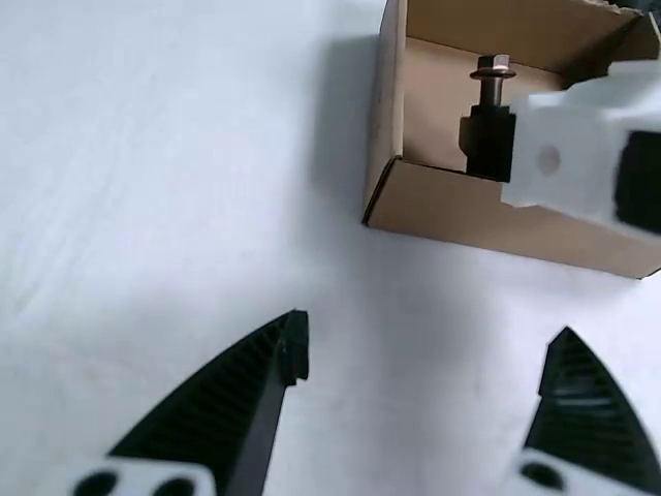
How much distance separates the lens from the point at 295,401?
0.18m

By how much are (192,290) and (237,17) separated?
0.18 m

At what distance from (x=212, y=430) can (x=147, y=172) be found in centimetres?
16.8

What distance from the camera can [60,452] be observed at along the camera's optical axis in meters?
0.16

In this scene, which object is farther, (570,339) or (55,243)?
(55,243)

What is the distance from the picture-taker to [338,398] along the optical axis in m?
0.19

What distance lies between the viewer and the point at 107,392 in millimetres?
172

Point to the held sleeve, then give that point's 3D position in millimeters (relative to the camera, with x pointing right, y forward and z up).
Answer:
(491, 93), at (75, 218, 72)

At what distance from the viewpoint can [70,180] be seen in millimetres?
214

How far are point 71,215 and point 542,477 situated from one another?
8.03 inches

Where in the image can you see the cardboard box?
[485, 223]

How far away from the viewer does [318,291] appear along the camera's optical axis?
207 millimetres

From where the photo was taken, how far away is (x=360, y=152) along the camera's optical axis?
25.3 cm

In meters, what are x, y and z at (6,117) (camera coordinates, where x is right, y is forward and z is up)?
(-0.157, 0.226, 0.063)

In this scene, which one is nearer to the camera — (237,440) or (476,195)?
(237,440)

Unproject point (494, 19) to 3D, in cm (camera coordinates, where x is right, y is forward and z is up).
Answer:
(10.2, 29.3, 14.3)

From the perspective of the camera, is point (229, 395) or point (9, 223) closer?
point (229, 395)

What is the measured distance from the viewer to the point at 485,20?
295 mm
